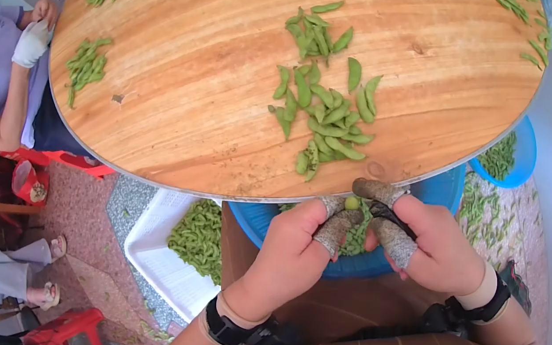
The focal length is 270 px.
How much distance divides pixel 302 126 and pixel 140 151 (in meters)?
0.21

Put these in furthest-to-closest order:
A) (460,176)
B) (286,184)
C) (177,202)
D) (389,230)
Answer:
(177,202), (460,176), (286,184), (389,230)

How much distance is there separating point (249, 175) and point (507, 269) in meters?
1.31

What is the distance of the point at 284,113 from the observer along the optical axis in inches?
11.25

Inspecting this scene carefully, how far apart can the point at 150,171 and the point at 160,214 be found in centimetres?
60.8

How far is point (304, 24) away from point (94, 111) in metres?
0.34

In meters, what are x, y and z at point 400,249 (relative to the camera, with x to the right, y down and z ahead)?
(0.103, 0.063, 0.202)

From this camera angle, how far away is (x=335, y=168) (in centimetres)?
28.9

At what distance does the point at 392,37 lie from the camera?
11.88 inches

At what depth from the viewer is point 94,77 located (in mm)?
357

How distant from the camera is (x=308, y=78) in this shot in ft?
1.00

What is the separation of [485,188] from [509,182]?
0.16 m

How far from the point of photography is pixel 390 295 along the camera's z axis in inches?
11.92

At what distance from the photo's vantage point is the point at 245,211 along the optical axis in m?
0.43

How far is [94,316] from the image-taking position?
111.5 centimetres

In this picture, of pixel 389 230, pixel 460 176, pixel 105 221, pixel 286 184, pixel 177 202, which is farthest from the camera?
pixel 105 221

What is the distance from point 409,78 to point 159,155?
0.32m

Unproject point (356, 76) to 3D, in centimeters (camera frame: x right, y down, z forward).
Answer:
(9.1, -11.2, 29.3)

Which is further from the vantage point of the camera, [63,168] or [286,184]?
[63,168]

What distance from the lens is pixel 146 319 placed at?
3.573 ft

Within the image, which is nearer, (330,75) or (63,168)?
(330,75)

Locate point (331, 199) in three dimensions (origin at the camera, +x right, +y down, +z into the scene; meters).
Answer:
(0.050, 0.024, 0.246)

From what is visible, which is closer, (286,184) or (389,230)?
(389,230)
